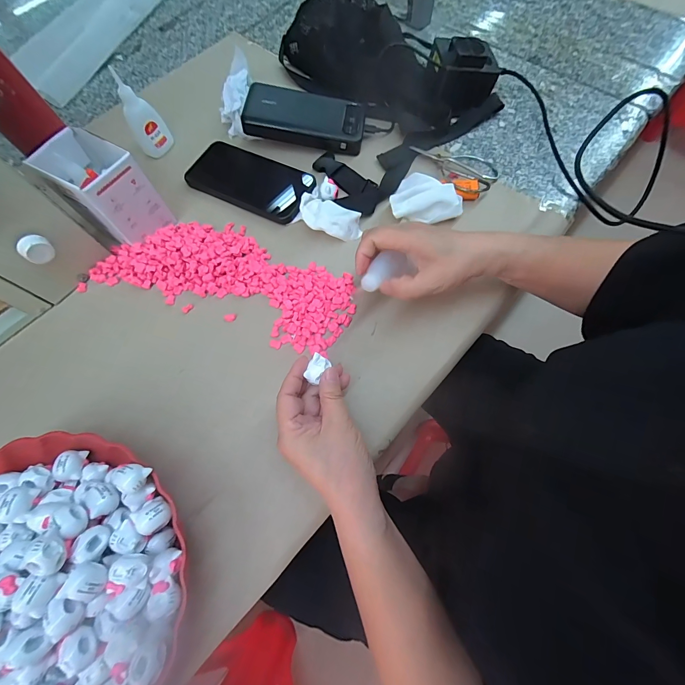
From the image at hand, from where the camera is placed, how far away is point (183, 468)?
1.016 feet

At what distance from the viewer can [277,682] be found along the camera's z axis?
748 mm

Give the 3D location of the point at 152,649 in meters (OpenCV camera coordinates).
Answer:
(-0.133, 0.214, 0.233)

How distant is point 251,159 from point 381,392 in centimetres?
35.4

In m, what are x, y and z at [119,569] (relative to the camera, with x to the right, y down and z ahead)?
(-0.159, 0.162, 0.238)

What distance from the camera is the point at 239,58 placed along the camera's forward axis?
1.491ft

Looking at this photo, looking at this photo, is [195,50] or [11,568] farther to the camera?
[195,50]

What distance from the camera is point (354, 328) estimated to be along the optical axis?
0.358 m

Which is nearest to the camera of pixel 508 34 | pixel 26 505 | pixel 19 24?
pixel 26 505

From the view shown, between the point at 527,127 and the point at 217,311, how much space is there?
477 mm

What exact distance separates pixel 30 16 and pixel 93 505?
0.893 meters

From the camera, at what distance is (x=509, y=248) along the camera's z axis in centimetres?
30.6

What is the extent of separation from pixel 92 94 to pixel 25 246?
15.02 inches

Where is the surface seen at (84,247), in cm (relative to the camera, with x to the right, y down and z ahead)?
(-28.8, -10.6, 37.0)

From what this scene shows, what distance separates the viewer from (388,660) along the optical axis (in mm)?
237

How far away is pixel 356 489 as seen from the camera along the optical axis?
10.00 inches

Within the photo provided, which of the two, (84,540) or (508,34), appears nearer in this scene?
(84,540)

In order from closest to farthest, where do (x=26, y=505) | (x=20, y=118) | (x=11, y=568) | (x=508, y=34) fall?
(x=11, y=568), (x=26, y=505), (x=20, y=118), (x=508, y=34)

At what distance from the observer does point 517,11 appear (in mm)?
562

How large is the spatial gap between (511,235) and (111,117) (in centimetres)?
60.0

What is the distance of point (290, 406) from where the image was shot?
0.275 m

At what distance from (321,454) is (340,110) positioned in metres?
0.437

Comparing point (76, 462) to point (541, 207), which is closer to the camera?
point (76, 462)
